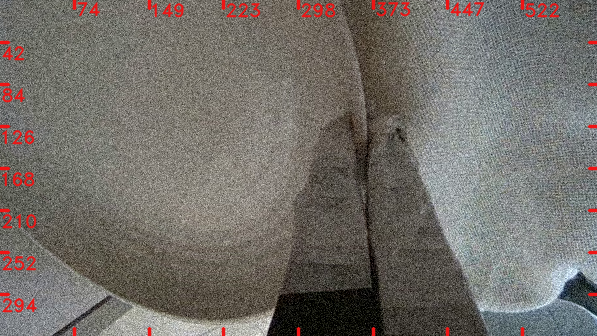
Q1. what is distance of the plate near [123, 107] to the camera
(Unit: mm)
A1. 203 mm

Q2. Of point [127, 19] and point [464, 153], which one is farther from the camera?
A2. point [127, 19]

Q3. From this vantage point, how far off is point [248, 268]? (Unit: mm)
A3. 189 mm

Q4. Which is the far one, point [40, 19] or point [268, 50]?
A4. point [40, 19]

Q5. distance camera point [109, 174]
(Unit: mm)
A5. 213 mm

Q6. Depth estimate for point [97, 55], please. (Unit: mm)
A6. 194 mm

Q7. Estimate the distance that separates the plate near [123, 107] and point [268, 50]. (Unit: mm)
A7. 89 mm

